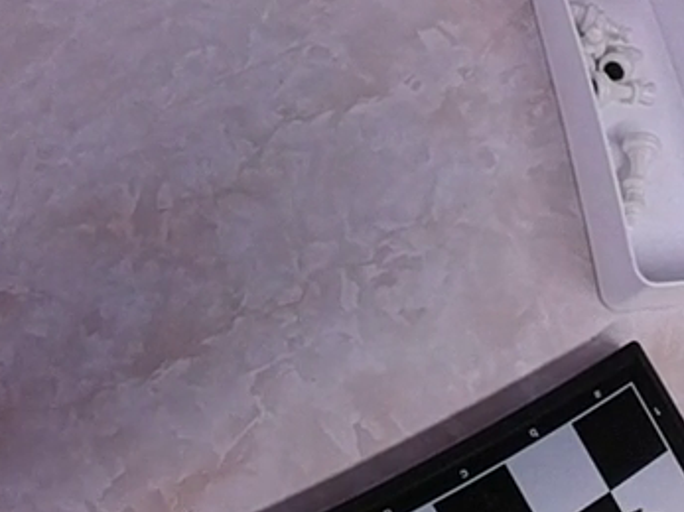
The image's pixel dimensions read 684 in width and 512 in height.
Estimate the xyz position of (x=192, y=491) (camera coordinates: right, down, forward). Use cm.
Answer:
(-5.8, 9.0, 25.4)

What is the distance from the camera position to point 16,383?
26.4cm

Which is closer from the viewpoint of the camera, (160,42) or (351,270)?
(351,270)

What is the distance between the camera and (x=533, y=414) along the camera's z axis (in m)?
0.258

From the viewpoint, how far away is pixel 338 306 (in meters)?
0.286

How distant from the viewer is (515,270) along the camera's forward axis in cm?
29.7

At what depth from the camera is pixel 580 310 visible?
29.2cm

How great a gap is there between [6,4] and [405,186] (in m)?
0.238

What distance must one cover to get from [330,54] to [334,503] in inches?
8.19

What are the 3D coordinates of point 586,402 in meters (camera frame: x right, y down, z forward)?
(0.096, 0.059, 0.260)

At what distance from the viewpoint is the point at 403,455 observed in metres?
0.264

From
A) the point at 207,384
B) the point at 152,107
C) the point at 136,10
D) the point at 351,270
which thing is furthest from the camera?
the point at 136,10

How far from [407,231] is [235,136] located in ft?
0.292

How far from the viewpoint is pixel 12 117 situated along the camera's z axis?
1.012 ft

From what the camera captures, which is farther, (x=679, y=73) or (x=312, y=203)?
(x=679, y=73)

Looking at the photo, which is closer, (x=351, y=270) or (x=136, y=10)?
(x=351, y=270)

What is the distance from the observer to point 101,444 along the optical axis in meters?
0.258

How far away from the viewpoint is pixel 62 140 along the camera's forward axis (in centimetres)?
30.6

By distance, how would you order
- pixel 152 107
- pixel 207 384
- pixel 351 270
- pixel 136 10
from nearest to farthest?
pixel 207 384
pixel 351 270
pixel 152 107
pixel 136 10

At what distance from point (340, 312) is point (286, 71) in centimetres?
12.2

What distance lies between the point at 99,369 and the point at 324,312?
0.312ft

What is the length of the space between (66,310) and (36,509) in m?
0.083

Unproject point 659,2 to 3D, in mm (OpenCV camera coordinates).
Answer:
(182, -146, 354)
